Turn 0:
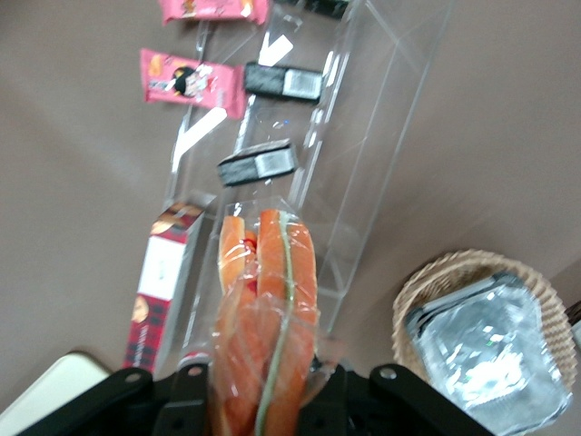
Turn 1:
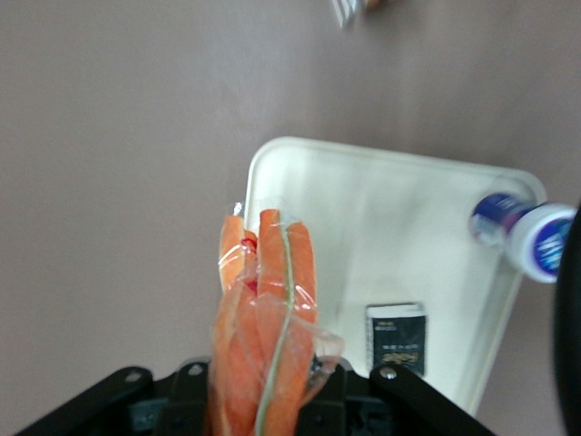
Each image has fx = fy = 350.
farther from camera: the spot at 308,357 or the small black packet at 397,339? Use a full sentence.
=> Of the spot at 308,357 and the small black packet at 397,339, the one sitting further away is the small black packet at 397,339.
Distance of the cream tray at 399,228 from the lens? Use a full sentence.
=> The z-distance from the camera to the cream tray at 399,228 is 33.4 cm.
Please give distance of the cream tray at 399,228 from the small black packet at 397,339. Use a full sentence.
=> The distance separating the cream tray at 399,228 and the small black packet at 397,339 is roughly 10.6 cm.
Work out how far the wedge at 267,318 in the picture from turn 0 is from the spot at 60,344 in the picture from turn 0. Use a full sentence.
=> A string stretched from the wedge at 267,318 in the picture from turn 0 to the spot at 60,344 in the picture from turn 0 would measure 60.2 cm.
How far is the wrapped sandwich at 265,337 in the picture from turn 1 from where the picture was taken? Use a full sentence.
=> The wrapped sandwich at 265,337 in the picture from turn 1 has a depth from the camera of 11.3 cm.
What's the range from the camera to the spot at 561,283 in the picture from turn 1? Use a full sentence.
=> The spot at 561,283 in the picture from turn 1 has a depth from the camera of 12.5 cm.
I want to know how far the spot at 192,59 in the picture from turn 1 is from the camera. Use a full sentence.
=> The camera is separated from the spot at 192,59 in the picture from turn 1 by 29.7 cm.
